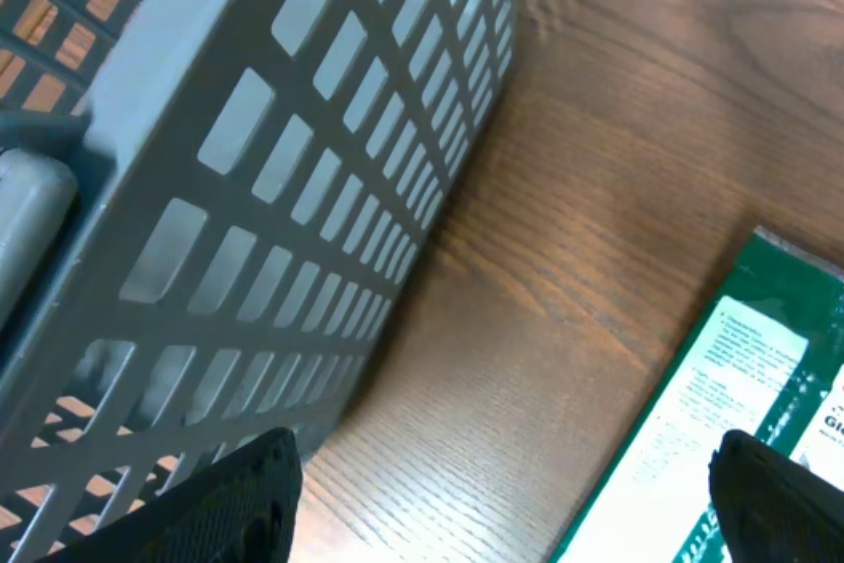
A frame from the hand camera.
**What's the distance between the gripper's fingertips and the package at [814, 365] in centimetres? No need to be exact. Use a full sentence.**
The gap from the gripper tips to the package at [814, 365] is around 25 centimeters.

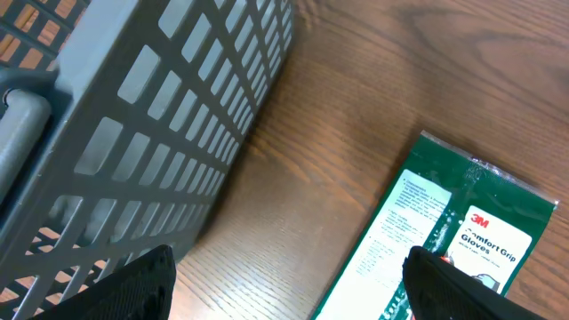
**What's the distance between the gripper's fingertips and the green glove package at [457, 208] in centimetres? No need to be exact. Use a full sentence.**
The gap from the gripper tips to the green glove package at [457, 208] is around 25 centimeters.

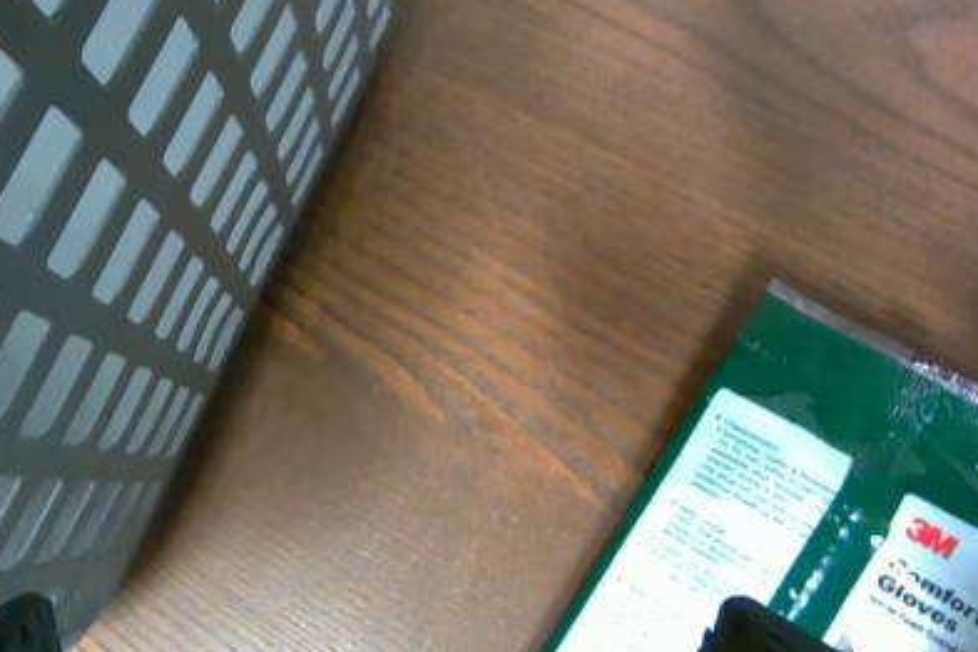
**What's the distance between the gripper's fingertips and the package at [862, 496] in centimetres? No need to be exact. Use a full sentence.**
The gap from the gripper tips to the package at [862, 496] is around 25 centimeters.

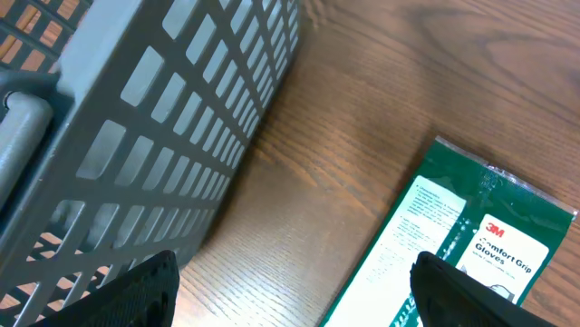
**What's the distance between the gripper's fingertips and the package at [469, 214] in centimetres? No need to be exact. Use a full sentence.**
The gap from the gripper tips to the package at [469, 214] is around 25 centimeters.

